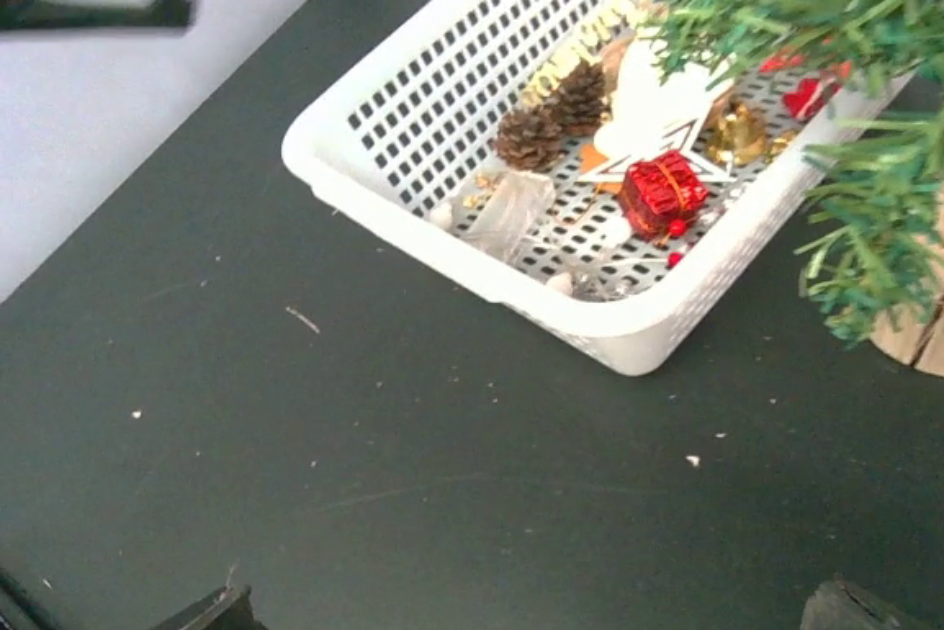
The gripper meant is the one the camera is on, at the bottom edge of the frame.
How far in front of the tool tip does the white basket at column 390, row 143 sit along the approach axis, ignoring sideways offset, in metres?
Close to 0.350 meters.
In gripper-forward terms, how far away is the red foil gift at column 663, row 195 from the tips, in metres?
Something like 0.278 meters.
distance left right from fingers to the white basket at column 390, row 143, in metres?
Roughly 0.088 meters to the left for the white basket at column 390, row 143.
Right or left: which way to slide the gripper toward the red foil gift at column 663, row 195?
Looks like right.
